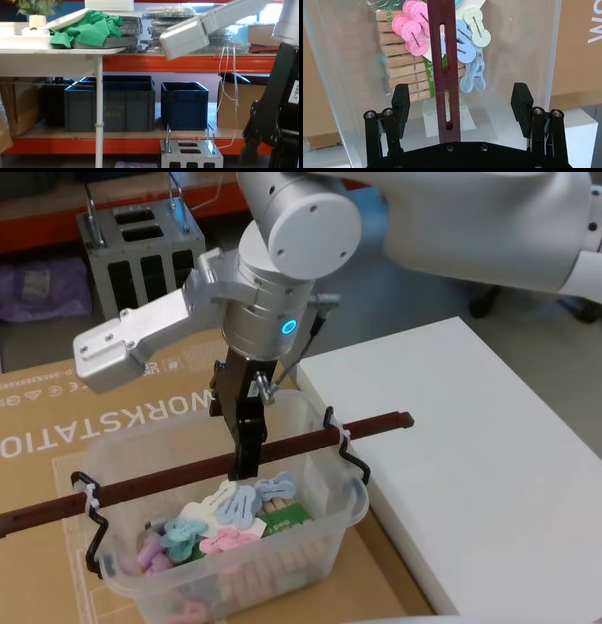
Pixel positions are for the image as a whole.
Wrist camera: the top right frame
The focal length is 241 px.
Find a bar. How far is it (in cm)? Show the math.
Position in the image: (440, 11)
Edge pixels: (430, 31), (455, 30)
Size in pixels = sqrt((455 - 430)^2 + (31 - 30)^2) = 25 px
Real size: about 1.7 cm
Depth = focal length * real size / size in pixels = 241 * 1.7 / 25 = 16.4 cm
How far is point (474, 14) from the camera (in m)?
0.311
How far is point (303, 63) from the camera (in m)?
0.338
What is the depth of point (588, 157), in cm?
42.8
